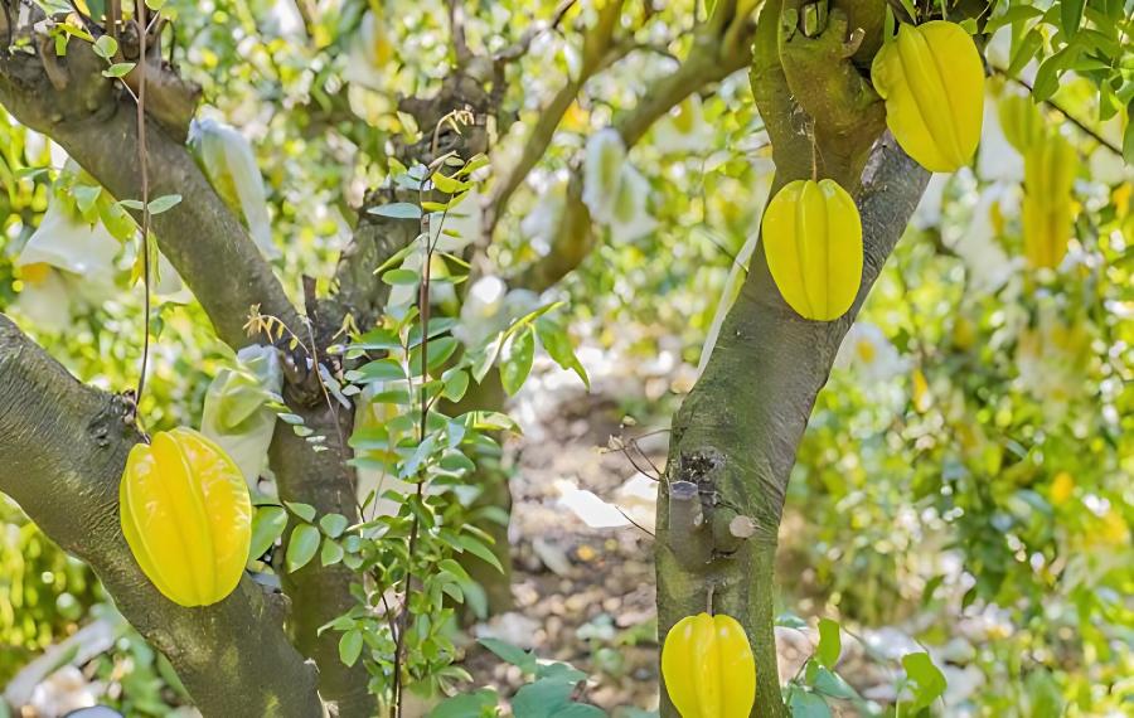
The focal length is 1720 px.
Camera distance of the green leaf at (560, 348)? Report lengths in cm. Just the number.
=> 117.5
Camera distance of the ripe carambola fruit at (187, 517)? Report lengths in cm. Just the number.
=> 98.6
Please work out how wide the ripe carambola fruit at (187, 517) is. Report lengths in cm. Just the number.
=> 7.6
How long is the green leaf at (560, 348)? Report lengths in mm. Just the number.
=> 58
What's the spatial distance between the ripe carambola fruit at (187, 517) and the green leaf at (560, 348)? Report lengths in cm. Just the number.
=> 30.1
